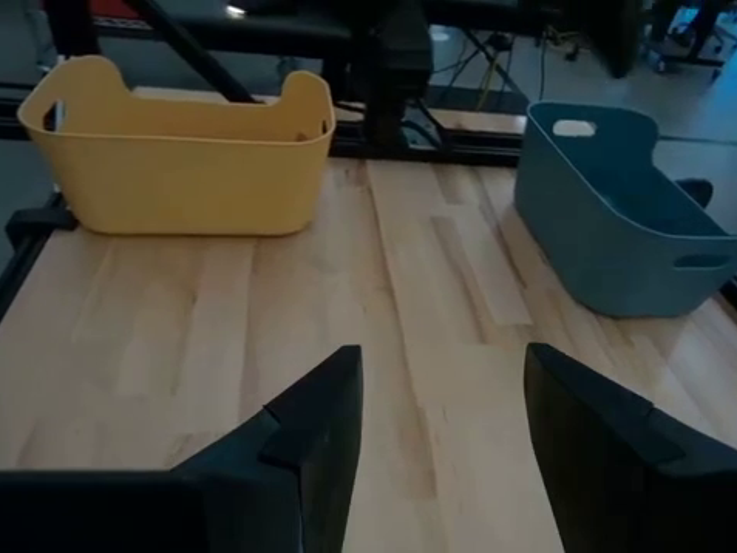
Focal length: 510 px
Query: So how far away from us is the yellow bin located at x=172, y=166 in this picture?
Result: Around 0.447 m
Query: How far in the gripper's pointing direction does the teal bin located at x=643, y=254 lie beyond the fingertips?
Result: Around 0.330 m
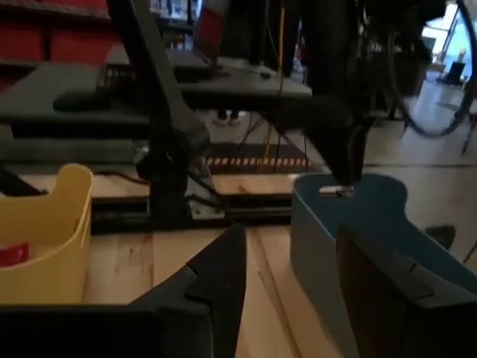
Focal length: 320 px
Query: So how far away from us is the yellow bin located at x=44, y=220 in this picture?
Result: Around 0.398 m
